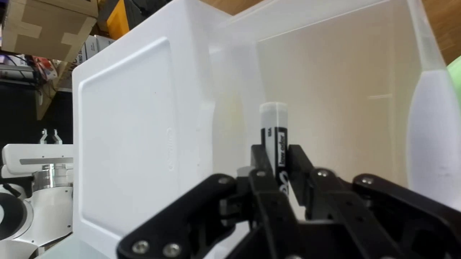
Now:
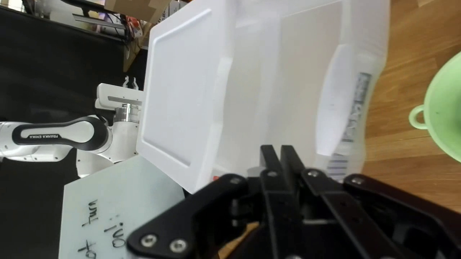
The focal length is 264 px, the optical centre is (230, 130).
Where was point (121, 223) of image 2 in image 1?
out of view
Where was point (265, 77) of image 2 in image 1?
[250, 117]
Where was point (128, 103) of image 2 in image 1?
[50, 163]
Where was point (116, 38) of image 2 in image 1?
[23, 82]
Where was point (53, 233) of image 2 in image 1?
out of view
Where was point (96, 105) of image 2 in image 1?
[4, 175]
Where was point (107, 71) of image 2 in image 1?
[16, 122]
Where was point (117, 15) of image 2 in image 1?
[21, 56]
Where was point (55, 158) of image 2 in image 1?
out of view
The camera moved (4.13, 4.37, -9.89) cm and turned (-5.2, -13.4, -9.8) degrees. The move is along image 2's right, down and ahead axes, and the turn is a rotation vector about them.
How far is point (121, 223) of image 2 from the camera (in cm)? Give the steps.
In image 1: out of view, so can't triangulate
Estimated depth ≈ 61.9 cm
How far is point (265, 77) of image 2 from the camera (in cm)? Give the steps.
In image 1: (250, 117)
Lens distortion: small
Without the rotation = (250, 117) rotated by (5.2, 13.4, 9.8) degrees = (319, 101)
Parallax in x = 319 - 265 = 54 px
Pixels from centre = 319 - 230 = 89 px
Depth = (focal length * move right - pixels from centre * move ahead) / parallax = (264 * 4.13 - 89 * (-9.89)) / 54 = (1090.32 - (-880.21)) / 54 = 1970.53 / 54 = 36.5 cm
